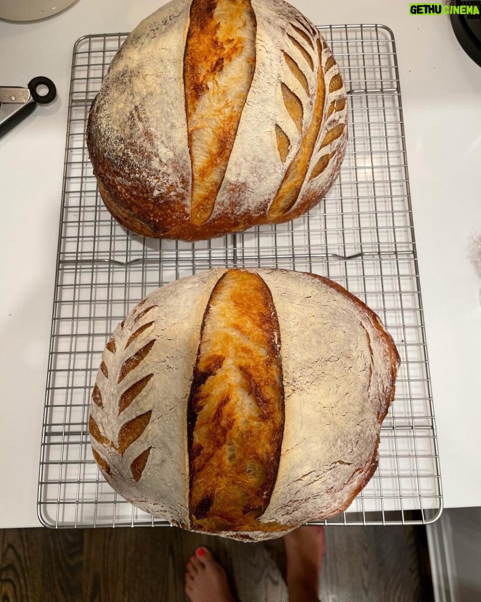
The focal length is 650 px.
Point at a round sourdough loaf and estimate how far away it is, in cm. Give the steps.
Position in the image: (243, 401)
Endpoints: (91, 440), (397, 362)
Span in pixels = sqrt((397 - 91)^2 + (440 - 362)^2) = 316 px
Physical span ≈ 21.1 cm
Distance = focal length * physical span / span in pixels = 650 * 21.1 / 316 = 43.4 cm
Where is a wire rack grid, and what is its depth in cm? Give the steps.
Position in the image: (308, 245)
Endpoints: (45, 411), (406, 191)
Span in pixels = sqrt((406 - 45)^2 + (411 - 191)^2) = 423 px
Physical span ≈ 37.1 cm
Distance = focal length * physical span / span in pixels = 650 * 37.1 / 423 = 57.0 cm
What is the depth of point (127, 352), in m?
0.46
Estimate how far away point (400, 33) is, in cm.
61.9
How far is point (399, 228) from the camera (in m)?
0.58
